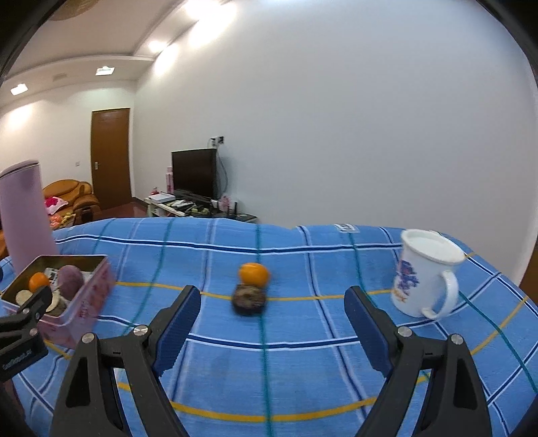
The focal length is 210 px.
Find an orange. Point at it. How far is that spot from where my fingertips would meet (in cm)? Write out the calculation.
Where the fingertips would meet: at (272, 288), depth ≈ 12.9 cm
Orange: at (253, 273), depth ≈ 26.7 cm
Ahead = object depth − fingertip depth = 26.7 − 12.9 = 13.8 cm
Right of the fingertips ≈ -2.5 cm
Down from the fingertips ≈ 1.9 cm
Total distance = √(ahead² + right² + down²) = √(13.8² + (-2.5)² + 1.9²) = 14.2 cm
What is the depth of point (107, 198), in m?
3.161
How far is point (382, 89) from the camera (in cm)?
83.8
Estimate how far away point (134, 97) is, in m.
2.937
